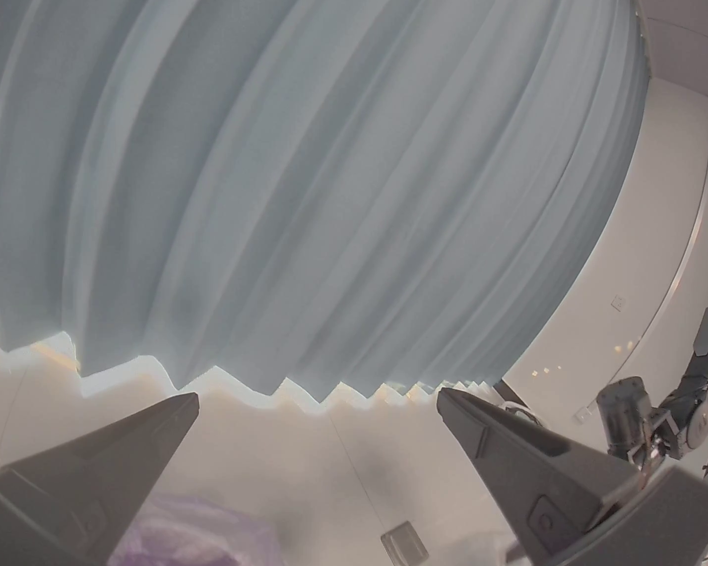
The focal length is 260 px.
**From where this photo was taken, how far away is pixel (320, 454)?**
It's roughly 592 millimeters from the lens.

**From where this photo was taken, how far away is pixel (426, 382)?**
It's roughly 1016 millimeters from the lens.

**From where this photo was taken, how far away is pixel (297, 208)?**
It's roughly 435 millimeters from the lens.

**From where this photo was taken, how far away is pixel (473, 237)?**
It's roughly 665 millimeters from the lens.

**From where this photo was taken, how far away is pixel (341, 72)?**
It's roughly 288 millimeters from the lens.

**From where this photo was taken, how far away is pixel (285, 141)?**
It's roughly 318 millimeters from the lens.

